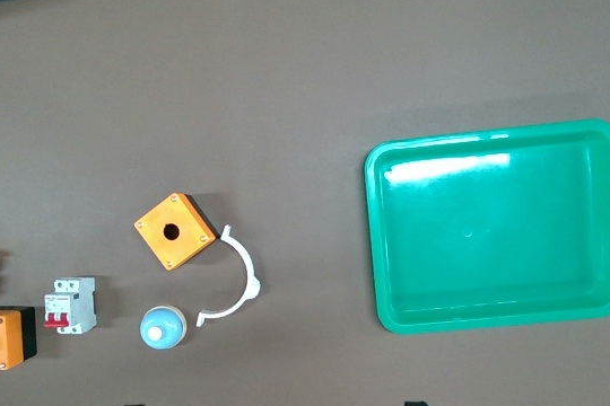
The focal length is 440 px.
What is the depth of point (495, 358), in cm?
62.5
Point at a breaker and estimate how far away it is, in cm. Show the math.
Position in the image: (69, 306)
Edges: (70, 277), (70, 333)
Apparent size = 333 − 277 = 56 px
Actual size ≈ 7.7 cm
Distance = focal length × actual size / apparent size = 440 × 7.7 / 56 = 60.5 cm
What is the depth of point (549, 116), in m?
0.588
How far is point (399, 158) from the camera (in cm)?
60.1
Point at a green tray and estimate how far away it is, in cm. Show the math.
Position in the image: (496, 224)
Edges: (490, 130), (507, 324)
Apparent size = √((507 − 490)² + (324 − 130)²) = 195 px
Actual size ≈ 26.0 cm
Distance = focal length × actual size / apparent size = 440 × 26.0 / 195 = 58.7 cm
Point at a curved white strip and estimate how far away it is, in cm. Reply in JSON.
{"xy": [252, 289], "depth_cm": 61.8}
